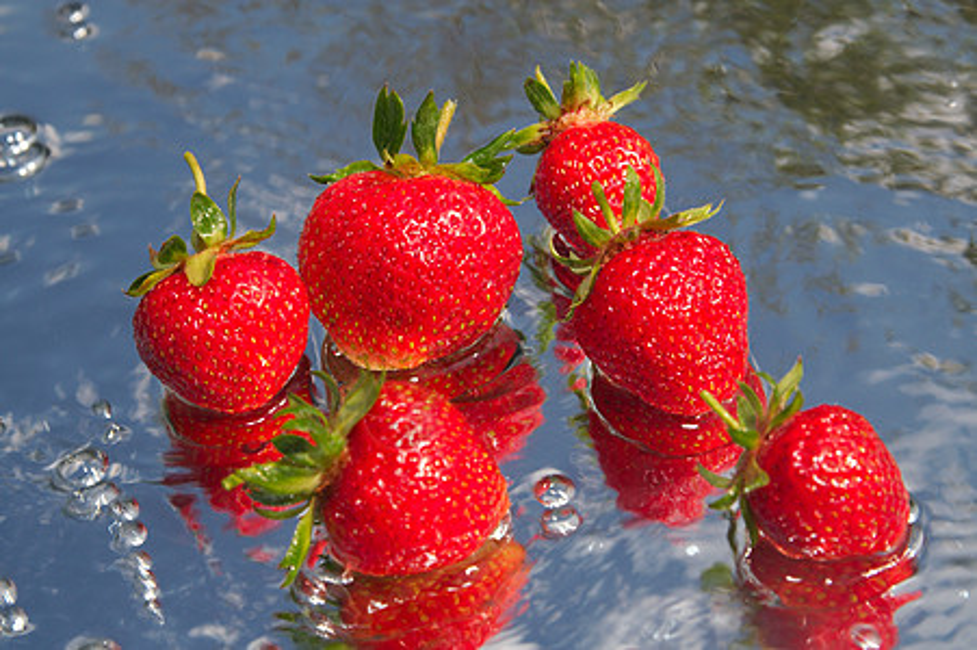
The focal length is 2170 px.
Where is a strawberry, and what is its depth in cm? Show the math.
Position in the image: (410, 245)
Endpoints: (384, 369), (432, 94)
Apparent span = sqrt((432 - 384)**2 + (369 - 94)**2) = 279 px
Actual span ~ 5.0 cm
Distance from the camera = focal length * actual span / apparent span = 2170 * 5.0 / 279 = 38.9 cm
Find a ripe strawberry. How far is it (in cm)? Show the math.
Position in the image: (384, 479)
Endpoints: (230, 477), (507, 495)
Apparent span = sqrt((507 - 230)**2 + (495 - 477)**2) = 278 px
Actual span ~ 4.5 cm
Distance from the camera = focal length * actual span / apparent span = 2170 * 4.5 / 278 = 35.1 cm
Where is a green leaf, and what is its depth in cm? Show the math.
Position in the image: (297, 547)
Endpoints: (282, 588), (313, 503)
Apparent span = sqrt((313 - 282)**2 + (588 - 503)**2) = 90 px
Actual span ~ 1.4 cm
Distance from the camera = focal length * actual span / apparent span = 2170 * 1.4 / 90 = 33.8 cm
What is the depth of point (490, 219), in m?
0.387
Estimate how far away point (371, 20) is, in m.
0.509
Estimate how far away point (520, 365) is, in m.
0.411
